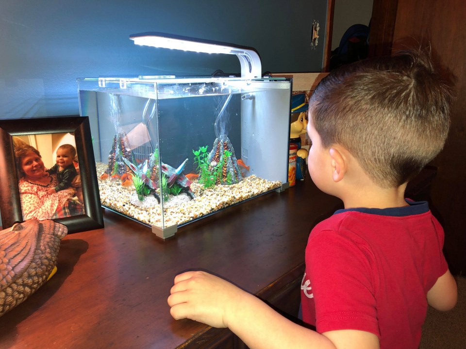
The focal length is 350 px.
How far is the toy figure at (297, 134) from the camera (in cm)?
131.8
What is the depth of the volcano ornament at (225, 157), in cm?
110.3
